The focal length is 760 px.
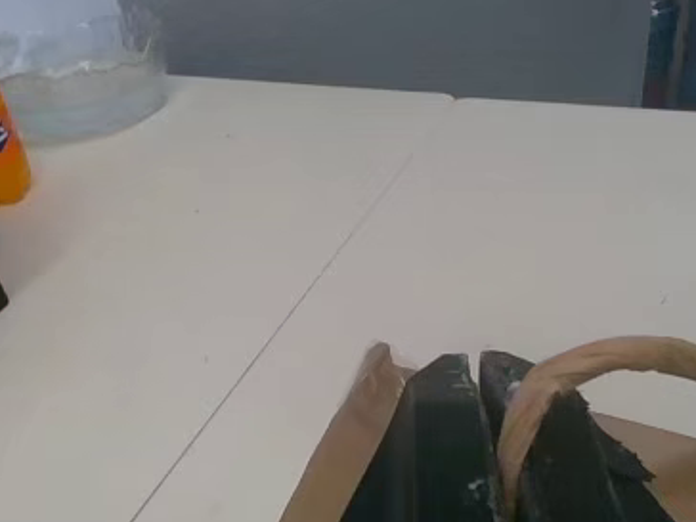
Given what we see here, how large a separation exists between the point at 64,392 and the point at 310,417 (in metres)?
0.123

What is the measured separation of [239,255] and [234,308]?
2.21 inches

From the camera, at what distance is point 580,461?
0.217ft

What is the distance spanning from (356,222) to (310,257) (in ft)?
0.153

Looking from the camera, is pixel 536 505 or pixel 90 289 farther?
pixel 90 289

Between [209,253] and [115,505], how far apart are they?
0.645ft

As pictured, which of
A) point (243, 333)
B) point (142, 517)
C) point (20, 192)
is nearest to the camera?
point (142, 517)

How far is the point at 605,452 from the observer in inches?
2.69

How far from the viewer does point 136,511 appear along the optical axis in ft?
0.992

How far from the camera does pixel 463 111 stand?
61.9 cm

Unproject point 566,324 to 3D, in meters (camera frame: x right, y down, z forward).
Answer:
(0.110, 0.032, 0.375)

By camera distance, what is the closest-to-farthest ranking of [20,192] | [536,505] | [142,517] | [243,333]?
[536,505]
[142,517]
[243,333]
[20,192]

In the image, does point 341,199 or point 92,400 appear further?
point 341,199

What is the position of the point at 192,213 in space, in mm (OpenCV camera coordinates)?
(-104, -31, 521)

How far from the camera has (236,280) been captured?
445 millimetres

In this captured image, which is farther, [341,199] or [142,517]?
[341,199]

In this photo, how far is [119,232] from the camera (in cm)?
50.7

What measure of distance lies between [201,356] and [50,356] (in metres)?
0.078

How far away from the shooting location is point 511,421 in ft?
0.233

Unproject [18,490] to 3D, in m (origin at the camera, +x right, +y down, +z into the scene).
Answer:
(-0.136, 0.095, 0.319)

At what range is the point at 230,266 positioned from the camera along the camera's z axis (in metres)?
0.458

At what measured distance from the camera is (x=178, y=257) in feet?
1.550

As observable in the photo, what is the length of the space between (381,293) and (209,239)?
0.424 ft
